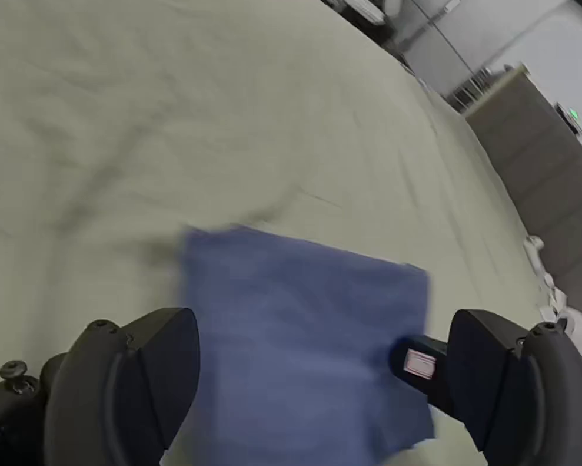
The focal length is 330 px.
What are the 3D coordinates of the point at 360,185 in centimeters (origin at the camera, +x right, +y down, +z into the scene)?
(8.9, -5.9, 41.9)

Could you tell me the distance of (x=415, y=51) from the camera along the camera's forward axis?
305.2 centimetres

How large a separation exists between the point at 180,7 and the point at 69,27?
6.93 inches

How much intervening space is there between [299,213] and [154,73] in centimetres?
19.5

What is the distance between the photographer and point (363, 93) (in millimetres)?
610

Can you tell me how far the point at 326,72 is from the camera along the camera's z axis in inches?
21.38

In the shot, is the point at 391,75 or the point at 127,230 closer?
the point at 127,230

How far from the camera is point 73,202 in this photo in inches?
7.34

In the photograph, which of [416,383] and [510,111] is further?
[510,111]

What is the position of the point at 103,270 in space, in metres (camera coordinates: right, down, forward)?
(-0.113, 0.027, 0.185)

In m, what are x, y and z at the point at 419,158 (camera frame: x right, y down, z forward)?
(0.257, -0.145, 0.624)

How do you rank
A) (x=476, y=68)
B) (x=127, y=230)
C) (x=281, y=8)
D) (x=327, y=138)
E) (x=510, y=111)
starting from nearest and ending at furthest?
(x=127, y=230) < (x=327, y=138) < (x=281, y=8) < (x=510, y=111) < (x=476, y=68)

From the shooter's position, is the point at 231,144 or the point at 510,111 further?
the point at 510,111

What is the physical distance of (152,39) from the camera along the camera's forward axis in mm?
296

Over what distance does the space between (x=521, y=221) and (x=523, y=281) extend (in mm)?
421

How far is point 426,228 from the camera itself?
48.6 centimetres

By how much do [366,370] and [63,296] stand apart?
210mm

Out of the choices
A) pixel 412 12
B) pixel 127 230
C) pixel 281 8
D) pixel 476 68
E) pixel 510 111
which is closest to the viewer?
pixel 127 230

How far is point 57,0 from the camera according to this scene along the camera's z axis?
0.740ft

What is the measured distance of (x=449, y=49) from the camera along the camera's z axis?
265.8 centimetres

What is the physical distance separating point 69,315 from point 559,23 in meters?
10.174

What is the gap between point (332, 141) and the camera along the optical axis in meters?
0.427

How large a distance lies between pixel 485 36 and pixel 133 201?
10.843 ft
